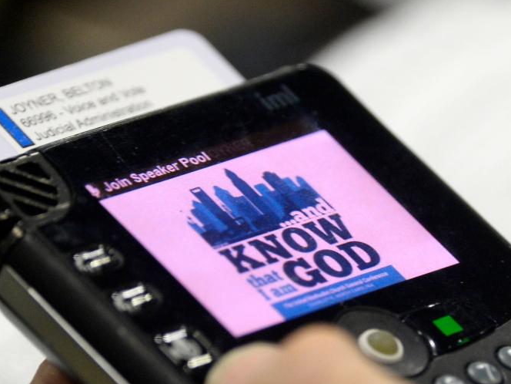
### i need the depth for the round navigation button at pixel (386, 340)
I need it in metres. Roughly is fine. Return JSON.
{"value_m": 0.29}

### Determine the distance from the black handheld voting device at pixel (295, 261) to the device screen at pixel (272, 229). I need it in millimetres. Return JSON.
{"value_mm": 8}

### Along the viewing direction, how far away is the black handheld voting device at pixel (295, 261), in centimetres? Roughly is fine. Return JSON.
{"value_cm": 30}

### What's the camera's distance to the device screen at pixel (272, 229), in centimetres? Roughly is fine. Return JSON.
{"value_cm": 30}

